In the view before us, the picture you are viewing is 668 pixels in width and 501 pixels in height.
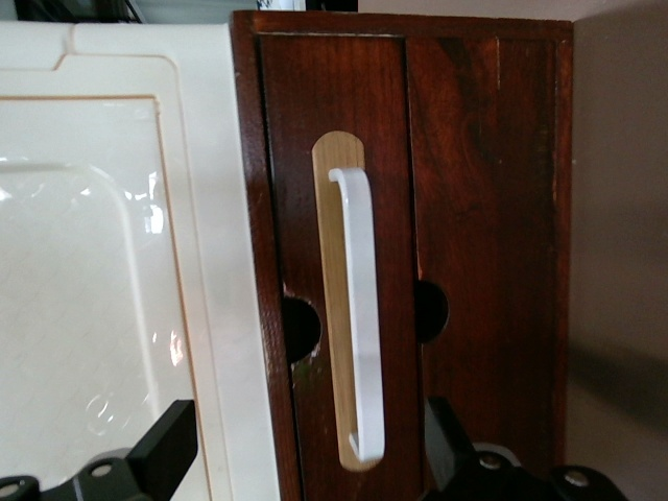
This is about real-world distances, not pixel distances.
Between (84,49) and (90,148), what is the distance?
0.149ft

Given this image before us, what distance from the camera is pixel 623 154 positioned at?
21.8 cm

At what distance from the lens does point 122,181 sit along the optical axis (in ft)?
0.66

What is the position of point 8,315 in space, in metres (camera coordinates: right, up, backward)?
(-0.165, -0.030, -0.203)

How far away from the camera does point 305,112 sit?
213 millimetres

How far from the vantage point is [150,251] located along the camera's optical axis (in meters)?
0.21

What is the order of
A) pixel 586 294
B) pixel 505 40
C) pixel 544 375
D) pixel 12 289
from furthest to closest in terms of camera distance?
1. pixel 544 375
2. pixel 586 294
3. pixel 505 40
4. pixel 12 289

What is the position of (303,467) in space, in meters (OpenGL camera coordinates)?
(-0.021, -0.130, -0.248)

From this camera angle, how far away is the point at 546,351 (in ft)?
0.89

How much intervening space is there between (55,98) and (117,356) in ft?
0.43

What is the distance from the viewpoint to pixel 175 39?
19.8cm

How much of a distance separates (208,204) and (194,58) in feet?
0.23

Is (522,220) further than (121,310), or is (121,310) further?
(522,220)

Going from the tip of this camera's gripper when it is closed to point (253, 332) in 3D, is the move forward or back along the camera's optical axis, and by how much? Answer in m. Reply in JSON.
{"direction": "forward", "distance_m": 0.065}

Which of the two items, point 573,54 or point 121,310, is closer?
point 121,310

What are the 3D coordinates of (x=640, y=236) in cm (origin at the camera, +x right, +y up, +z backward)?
(16.1, 1.1, -21.4)

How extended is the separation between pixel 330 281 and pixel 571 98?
183 millimetres

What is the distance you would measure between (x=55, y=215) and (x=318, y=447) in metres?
0.19

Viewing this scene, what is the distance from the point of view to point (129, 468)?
105 millimetres

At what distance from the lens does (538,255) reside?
25.7 cm

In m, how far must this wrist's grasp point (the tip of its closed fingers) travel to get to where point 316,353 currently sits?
0.07

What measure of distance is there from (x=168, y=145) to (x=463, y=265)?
0.18 metres

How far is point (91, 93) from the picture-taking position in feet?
0.63

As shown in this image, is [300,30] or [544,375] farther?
[544,375]

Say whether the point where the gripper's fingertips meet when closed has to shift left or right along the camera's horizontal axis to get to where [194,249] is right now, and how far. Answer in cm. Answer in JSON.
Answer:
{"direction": "left", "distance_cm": 6.3}

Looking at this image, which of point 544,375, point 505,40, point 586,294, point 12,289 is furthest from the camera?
point 544,375

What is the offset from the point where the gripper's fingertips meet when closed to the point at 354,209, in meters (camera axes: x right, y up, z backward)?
(0.020, 0.075, -0.031)
